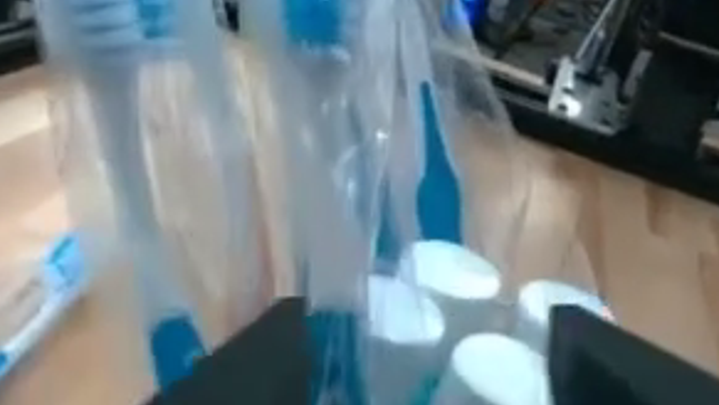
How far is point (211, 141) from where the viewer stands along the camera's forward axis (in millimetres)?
118

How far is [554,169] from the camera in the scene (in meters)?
0.564

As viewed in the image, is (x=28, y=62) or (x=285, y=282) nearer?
(x=285, y=282)

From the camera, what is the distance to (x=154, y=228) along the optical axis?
0.383ft

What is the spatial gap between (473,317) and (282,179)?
60 mm

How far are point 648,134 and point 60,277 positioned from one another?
16.81 inches

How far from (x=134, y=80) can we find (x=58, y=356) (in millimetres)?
185

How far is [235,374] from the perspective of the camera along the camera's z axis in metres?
0.083

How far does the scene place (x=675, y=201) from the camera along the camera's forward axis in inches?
22.53

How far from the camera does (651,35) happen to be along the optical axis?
1.755 ft

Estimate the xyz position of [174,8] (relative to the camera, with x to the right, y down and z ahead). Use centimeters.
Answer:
(-2.5, -2.7, 10.9)

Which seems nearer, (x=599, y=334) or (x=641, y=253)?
(x=599, y=334)

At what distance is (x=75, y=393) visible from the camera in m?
0.254

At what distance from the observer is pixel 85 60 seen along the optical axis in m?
0.108

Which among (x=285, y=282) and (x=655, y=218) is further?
(x=655, y=218)

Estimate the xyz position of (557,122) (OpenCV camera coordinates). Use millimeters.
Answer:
(145, -59, 589)

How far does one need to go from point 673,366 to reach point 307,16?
71 millimetres

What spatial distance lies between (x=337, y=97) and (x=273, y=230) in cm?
2.3

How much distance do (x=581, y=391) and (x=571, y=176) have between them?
488mm

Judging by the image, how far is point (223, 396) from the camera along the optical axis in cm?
7.7

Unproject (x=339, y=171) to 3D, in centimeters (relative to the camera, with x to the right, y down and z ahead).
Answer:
(-0.3, -0.5, 12.4)
